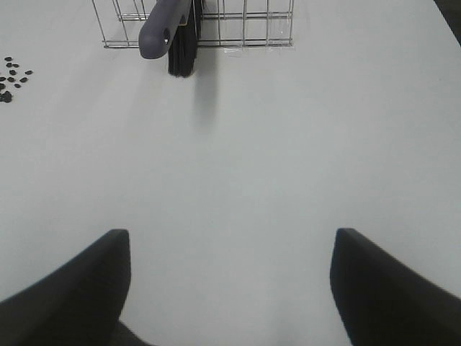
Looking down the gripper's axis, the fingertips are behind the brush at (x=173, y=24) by 32 cm.
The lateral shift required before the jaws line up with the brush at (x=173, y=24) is 5 cm to the left.
